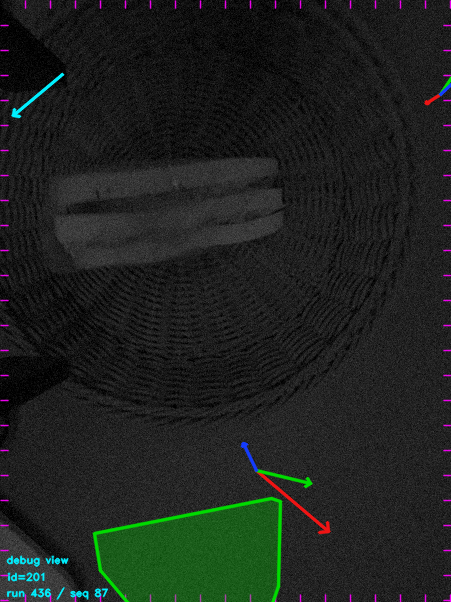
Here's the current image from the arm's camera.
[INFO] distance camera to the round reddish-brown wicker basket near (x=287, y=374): 278 mm.
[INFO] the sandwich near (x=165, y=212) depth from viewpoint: 235 mm.
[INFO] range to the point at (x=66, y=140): 323 mm.
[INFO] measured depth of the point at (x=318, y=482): 329 mm.
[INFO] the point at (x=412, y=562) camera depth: 323 mm.
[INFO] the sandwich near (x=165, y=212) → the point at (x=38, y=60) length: 117 mm.
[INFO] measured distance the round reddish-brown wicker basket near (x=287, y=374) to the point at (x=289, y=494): 108 mm.
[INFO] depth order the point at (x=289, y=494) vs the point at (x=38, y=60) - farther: The point at (x=289, y=494).
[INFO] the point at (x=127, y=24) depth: 293 mm.
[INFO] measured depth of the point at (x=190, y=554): 347 mm.
